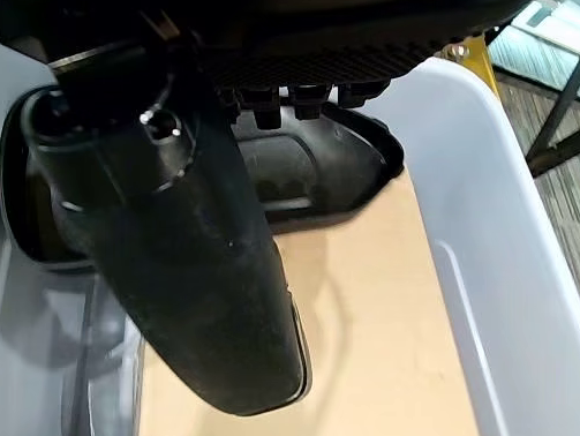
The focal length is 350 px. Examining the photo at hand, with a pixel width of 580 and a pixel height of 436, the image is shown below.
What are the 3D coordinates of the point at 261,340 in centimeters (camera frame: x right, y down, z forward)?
(-0.7, 3.1, 8.7)

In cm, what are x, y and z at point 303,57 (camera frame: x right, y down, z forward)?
(0.2, -2.9, 6.3)

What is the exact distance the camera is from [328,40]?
5.7cm

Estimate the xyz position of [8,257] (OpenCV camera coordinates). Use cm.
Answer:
(-19.6, 2.7, 23.5)

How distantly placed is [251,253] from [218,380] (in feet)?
0.14

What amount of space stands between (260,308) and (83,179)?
0.151 feet

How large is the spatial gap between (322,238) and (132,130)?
241 millimetres

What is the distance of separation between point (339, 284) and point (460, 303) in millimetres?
103

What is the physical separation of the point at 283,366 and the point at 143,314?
0.04 m

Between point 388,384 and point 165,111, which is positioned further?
point 388,384

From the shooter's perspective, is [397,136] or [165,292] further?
[397,136]

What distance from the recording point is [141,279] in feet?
0.22

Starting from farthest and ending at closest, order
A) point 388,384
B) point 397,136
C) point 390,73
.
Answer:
point 397,136 → point 388,384 → point 390,73

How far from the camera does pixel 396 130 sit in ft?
1.06

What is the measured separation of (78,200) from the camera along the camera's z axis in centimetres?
5.4

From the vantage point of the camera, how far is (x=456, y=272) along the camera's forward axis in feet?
0.98

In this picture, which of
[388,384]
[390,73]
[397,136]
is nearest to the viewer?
[390,73]

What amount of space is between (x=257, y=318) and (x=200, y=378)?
2.6 cm

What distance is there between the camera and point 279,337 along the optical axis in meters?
0.09

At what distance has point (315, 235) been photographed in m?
0.28

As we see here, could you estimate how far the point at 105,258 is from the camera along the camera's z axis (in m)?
0.06

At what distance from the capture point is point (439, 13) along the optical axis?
0.170 feet

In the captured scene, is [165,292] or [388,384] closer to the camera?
[165,292]
